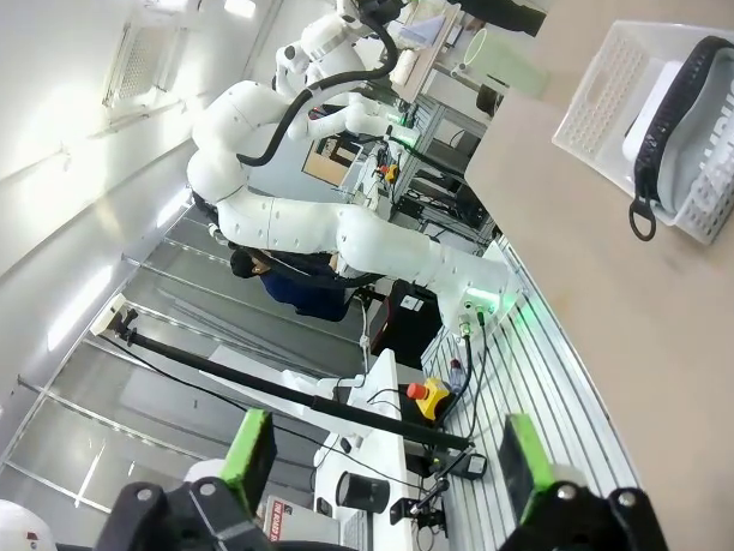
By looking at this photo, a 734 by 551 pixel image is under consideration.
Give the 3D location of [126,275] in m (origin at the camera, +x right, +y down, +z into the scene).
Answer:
(-2.435, -0.017, 3.984)

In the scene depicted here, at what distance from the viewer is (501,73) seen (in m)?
0.86

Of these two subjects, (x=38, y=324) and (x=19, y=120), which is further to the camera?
(x=38, y=324)

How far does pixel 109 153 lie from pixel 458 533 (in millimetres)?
3718

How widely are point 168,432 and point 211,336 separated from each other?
1077mm

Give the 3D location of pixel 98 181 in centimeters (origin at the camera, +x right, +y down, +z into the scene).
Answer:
(-223.2, -80.4, 313.2)

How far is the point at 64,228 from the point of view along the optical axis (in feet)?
9.51

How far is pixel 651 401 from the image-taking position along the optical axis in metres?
0.37

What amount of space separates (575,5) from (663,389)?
31.87 inches

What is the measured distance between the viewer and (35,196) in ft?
7.89

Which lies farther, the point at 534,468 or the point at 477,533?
the point at 477,533

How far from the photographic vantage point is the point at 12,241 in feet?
7.44

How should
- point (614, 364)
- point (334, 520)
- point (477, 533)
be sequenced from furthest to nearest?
point (334, 520)
point (477, 533)
point (614, 364)

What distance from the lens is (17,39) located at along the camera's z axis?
170.2 cm

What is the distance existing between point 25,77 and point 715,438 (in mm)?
3256

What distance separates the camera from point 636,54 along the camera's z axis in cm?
48.8

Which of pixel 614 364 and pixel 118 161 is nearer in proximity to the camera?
pixel 614 364

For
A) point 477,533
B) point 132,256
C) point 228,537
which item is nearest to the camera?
point 228,537

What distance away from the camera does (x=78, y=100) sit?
8.329 feet

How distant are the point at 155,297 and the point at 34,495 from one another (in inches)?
89.30

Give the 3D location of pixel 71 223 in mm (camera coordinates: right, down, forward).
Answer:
(-2396, -442, 2980)

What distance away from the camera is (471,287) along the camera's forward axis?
964 millimetres

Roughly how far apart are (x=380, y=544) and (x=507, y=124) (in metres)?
1.06
